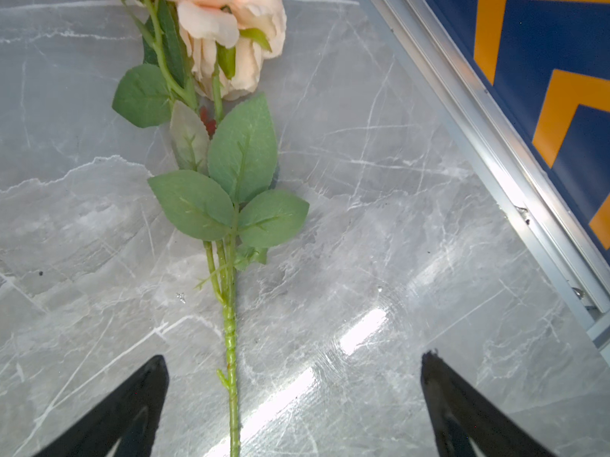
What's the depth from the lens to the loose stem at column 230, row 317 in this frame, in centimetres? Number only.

15.1

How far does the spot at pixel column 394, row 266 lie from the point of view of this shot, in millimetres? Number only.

173

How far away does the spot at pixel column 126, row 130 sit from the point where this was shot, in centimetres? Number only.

15.5

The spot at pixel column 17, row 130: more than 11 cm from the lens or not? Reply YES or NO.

YES

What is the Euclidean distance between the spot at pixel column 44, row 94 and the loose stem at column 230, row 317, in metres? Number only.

0.173

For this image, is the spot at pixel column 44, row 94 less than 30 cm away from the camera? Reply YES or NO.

YES

